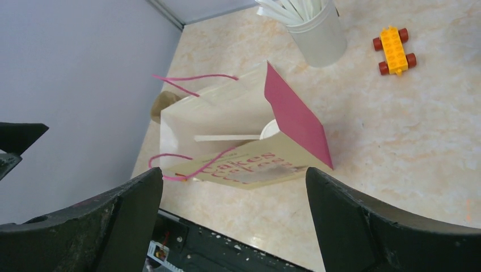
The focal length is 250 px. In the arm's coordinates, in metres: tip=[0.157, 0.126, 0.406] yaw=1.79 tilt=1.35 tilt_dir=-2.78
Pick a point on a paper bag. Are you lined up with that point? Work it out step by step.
Paper bag: at (237, 105)
Where the gripper would land if it went straight down: (351, 225)
Error right in the image ≈ -0.119 m
Error up in the image ≈ 0.192 m
Image right, in the arm's axes = (cos(yaw), sin(yaw)) = (cos(1.79), sin(1.79)) = (-0.217, 0.976)
Image up, in the arm's axes = (-sin(yaw), cos(yaw)) = (-0.976, -0.217)
Move = error right · image right + error up · image up = -0.119 · (-0.217, 0.976) + 0.192 · (-0.976, -0.217) = (-0.162, -0.158) m
New position = tip + move = (0.157, 0.126) + (-0.162, -0.158) = (-0.005, -0.032) m
Distance to move = √((-0.162)² + (-0.158)²) = 0.226 m
Lined up (within 0.02 m)? 0.226 ≥ 0.02, so no
